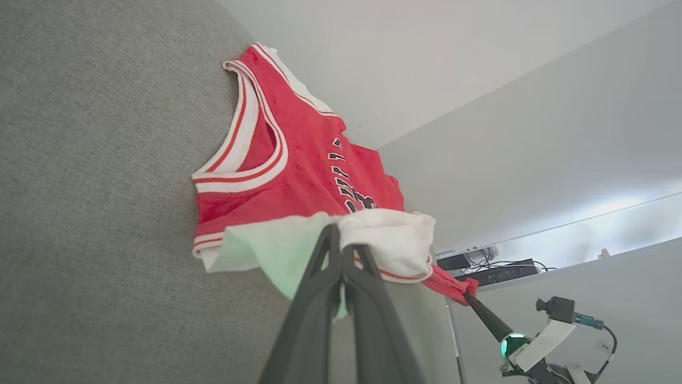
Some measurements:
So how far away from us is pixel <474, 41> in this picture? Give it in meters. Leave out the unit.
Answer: 0.576
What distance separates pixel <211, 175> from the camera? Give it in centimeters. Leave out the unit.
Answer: 22.0
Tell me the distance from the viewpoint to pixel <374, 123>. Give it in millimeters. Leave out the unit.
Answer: 770
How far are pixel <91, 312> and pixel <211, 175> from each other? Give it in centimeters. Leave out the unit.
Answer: 11.0
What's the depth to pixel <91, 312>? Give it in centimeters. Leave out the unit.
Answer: 14.8
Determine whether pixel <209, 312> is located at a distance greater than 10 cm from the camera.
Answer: Yep.
